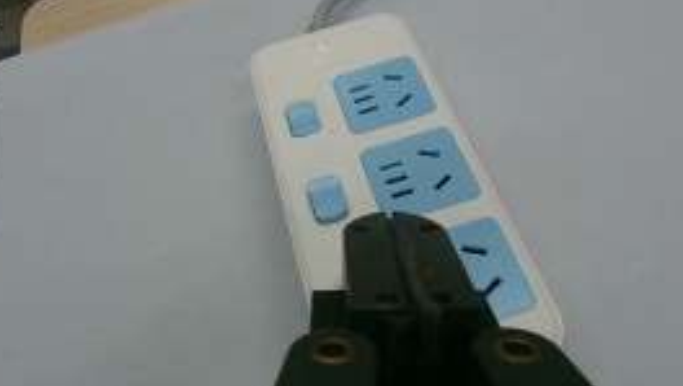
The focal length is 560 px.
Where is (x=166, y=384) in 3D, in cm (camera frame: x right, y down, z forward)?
(-6.2, 6.8, 19.4)

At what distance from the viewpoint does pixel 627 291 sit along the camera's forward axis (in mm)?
191

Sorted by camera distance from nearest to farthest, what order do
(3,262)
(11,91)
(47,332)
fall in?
(47,332), (3,262), (11,91)

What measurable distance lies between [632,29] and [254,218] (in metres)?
0.195

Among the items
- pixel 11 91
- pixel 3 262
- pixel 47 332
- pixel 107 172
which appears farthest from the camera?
pixel 11 91

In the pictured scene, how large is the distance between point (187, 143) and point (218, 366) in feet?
0.364

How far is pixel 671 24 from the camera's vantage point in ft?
0.863

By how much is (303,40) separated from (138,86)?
0.099 m

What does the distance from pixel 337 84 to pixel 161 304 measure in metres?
0.111

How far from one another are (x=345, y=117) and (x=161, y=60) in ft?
0.446

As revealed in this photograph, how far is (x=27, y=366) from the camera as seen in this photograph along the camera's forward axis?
8.13 inches

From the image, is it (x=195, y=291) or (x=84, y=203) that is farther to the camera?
(x=84, y=203)

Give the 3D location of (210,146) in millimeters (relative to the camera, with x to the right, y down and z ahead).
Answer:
(-60, -21, 258)

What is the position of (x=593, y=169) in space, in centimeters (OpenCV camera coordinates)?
(10.0, -0.9, 22.2)

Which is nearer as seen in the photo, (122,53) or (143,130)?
(143,130)

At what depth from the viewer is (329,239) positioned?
18.6cm

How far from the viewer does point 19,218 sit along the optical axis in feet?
0.821

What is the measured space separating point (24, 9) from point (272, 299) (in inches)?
70.35

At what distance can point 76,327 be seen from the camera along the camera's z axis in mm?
213

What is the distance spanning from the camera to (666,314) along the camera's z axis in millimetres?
184

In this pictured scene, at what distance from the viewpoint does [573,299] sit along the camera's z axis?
19.2 cm

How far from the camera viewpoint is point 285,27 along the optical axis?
0.302 m

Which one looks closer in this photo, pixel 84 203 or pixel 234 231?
pixel 234 231
